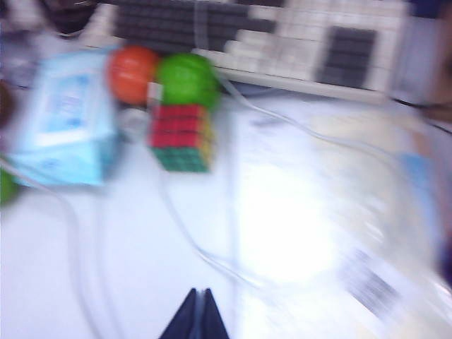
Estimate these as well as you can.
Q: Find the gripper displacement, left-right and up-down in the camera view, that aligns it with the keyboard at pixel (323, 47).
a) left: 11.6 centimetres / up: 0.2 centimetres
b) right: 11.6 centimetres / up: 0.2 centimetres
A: b)
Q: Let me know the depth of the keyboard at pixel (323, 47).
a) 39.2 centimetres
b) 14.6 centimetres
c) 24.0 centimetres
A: a)
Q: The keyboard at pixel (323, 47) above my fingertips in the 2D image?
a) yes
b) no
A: a)
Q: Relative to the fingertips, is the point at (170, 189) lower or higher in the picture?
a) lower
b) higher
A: b)
